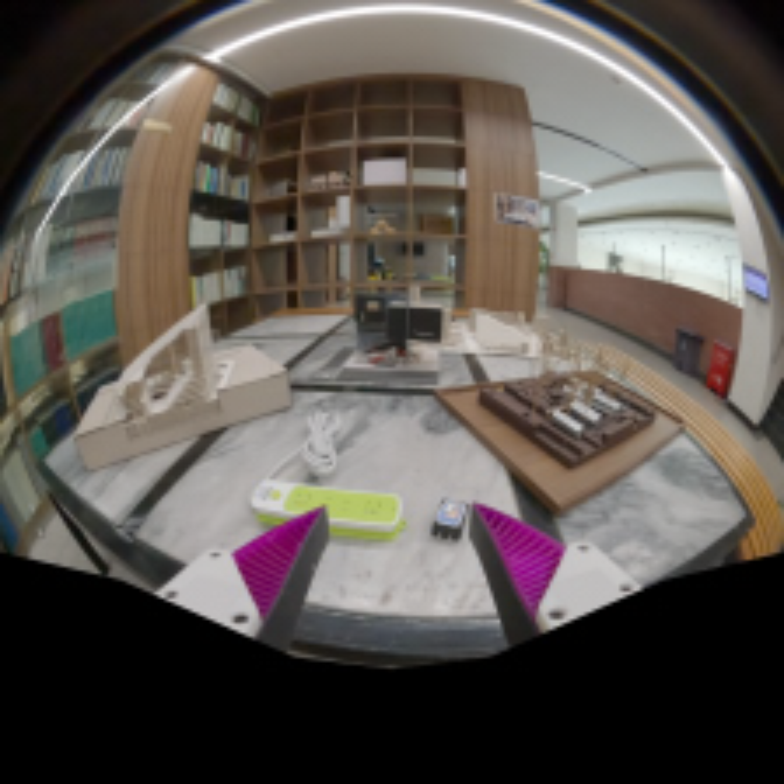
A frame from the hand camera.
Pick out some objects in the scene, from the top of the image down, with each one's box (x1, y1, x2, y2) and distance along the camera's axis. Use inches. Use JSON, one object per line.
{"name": "black box", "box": [354, 294, 406, 332], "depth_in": 38.9}
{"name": "black box", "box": [385, 301, 444, 346], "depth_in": 33.0}
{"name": "beige architectural model", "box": [74, 304, 290, 469], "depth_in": 20.2}
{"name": "beige architectural model", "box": [448, 308, 542, 357], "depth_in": 48.4}
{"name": "brown architectural model", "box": [480, 374, 654, 469], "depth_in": 21.3}
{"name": "brown wooden board", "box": [434, 382, 682, 514], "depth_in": 17.4}
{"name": "green white power strip", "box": [252, 480, 406, 539], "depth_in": 13.8}

